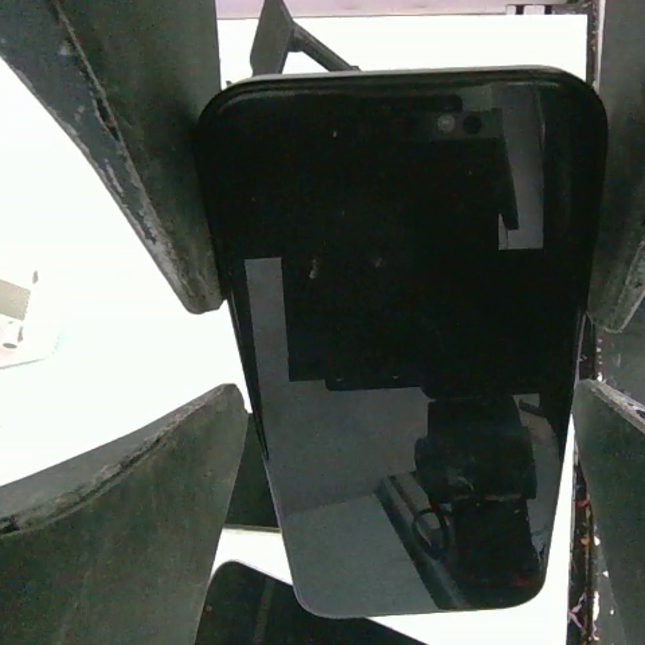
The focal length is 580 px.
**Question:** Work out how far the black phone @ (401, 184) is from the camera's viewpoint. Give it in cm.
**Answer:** ~10.1 cm

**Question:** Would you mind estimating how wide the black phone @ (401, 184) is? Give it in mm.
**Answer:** ~68 mm

